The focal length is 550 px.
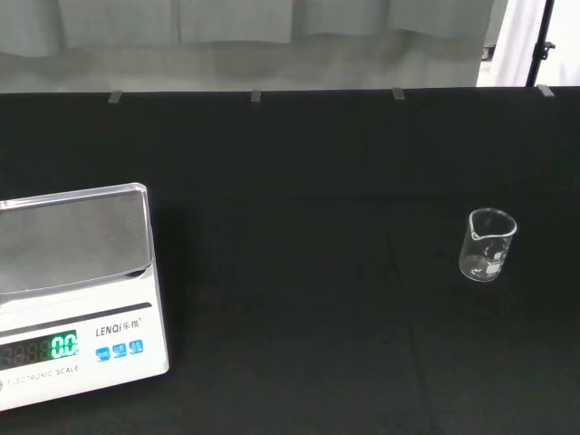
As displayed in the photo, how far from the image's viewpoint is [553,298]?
2.169ft

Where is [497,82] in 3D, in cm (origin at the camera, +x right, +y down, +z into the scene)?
(54.1, -36.0, 147.2)

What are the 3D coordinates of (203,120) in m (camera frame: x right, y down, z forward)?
(-0.158, -0.175, 0.982)

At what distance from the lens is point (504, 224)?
2.218ft

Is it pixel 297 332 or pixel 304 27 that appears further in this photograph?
pixel 304 27

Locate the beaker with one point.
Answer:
(490, 246)

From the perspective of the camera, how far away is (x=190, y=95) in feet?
3.443

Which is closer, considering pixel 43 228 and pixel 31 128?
pixel 43 228

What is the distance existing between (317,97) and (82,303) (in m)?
0.625

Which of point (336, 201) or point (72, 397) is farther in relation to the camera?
point (336, 201)

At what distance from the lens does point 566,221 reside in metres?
0.768

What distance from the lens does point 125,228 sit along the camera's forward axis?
653 mm

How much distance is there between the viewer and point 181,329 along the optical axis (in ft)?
2.056

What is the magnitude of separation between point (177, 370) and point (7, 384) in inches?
6.30

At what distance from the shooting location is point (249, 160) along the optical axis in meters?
0.884

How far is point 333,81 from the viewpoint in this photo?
141.7 cm

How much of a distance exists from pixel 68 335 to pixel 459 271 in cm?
45.7

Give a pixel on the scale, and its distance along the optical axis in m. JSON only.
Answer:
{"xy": [78, 291], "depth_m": 0.582}

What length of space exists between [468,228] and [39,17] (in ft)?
3.616
